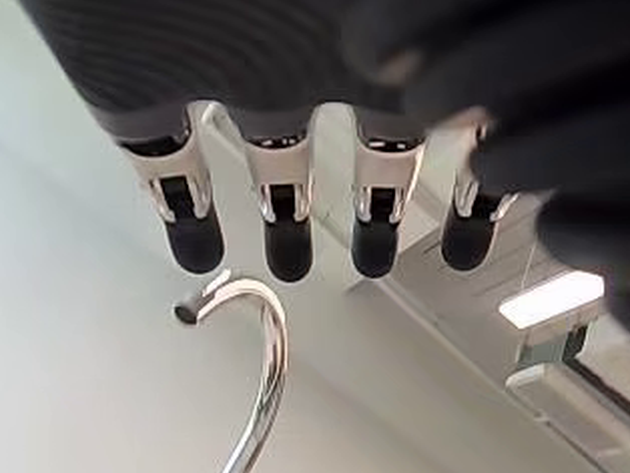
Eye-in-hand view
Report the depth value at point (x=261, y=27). Roughly 0.080m
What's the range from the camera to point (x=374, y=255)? Roughly 0.191m
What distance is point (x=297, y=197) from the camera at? Roughly 0.166m
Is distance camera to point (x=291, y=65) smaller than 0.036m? Nope
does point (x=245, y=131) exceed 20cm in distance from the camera Nope
